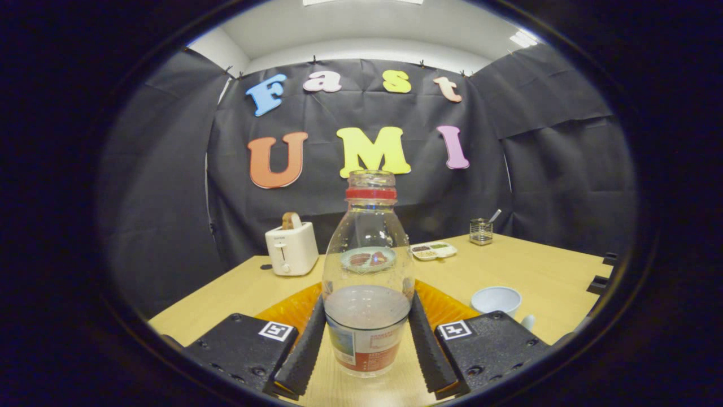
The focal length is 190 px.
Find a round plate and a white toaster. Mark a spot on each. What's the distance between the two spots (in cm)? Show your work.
Round plate: at (365, 259), depth ≈ 9.4 cm
White toaster: at (292, 242), depth ≈ 48.7 cm
Offset in the image plane ≈ 22.1 cm
Depth offset = 48.7 - 9.4 = 39.3 cm
Total distance = √(offset in the image plane² + depth offset²) = √(22.1² + 39.3²) = 45.1 cm
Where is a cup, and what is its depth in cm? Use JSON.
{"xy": [495, 298], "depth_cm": 17.8}
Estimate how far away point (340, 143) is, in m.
0.815
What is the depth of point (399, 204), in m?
0.840
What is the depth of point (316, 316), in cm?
9.1
